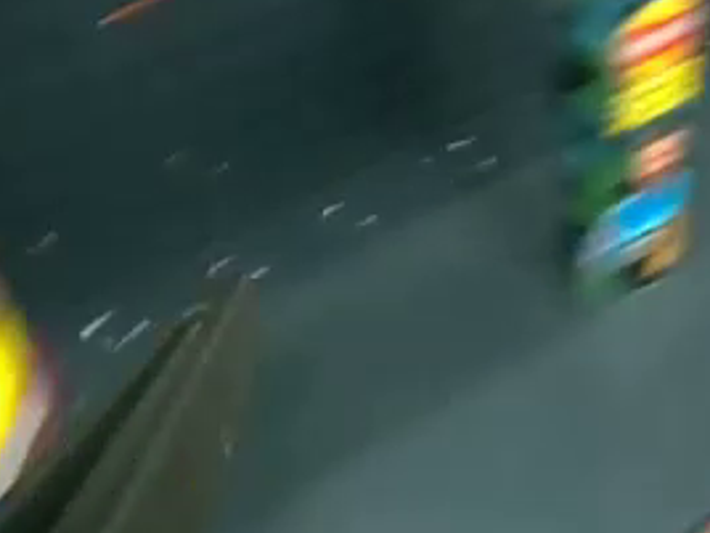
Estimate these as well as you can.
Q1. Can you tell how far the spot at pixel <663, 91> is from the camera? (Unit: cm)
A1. 41.1 cm

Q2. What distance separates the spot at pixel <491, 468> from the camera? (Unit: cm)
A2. 41.6 cm

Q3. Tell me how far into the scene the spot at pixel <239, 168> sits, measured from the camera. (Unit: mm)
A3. 510 mm

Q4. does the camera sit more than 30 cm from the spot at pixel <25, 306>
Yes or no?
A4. yes

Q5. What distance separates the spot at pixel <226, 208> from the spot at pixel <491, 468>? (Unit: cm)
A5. 21.3 cm

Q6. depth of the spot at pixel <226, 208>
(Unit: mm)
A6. 517 mm

